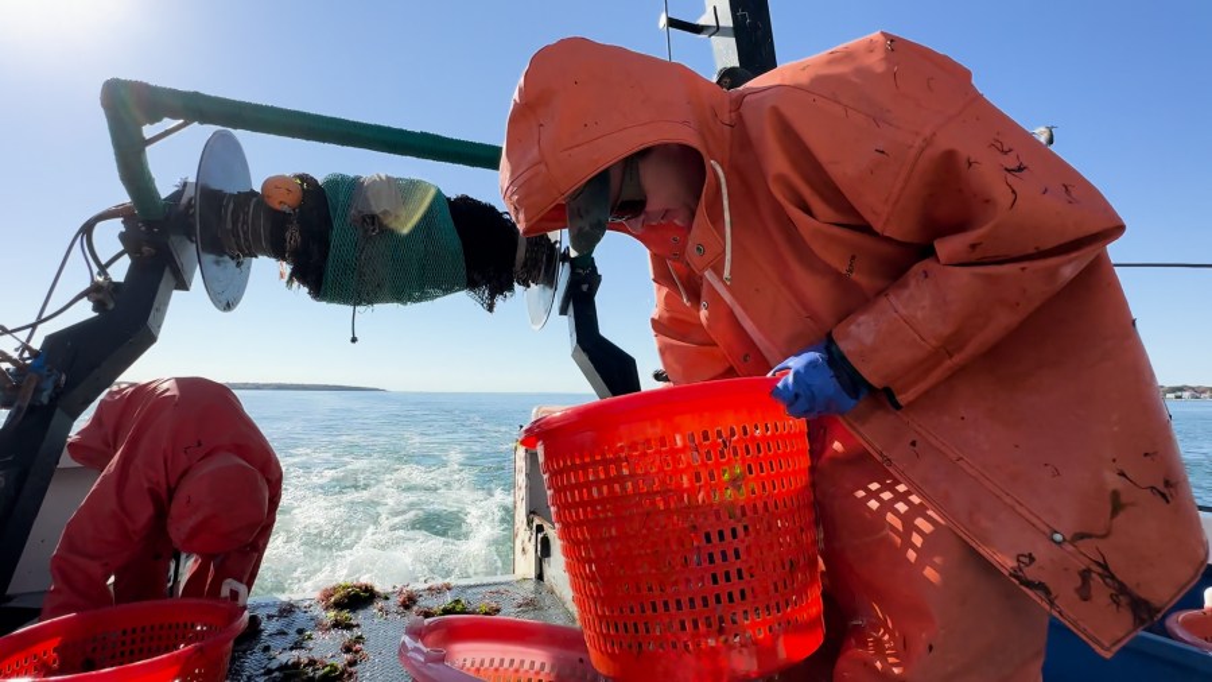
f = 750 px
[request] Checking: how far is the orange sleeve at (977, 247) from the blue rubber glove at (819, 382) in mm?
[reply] 290 mm.
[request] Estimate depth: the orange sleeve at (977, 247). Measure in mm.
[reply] 1068 mm.
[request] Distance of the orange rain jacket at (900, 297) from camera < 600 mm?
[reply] No.
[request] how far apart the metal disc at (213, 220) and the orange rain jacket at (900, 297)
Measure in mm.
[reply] 2193 mm.
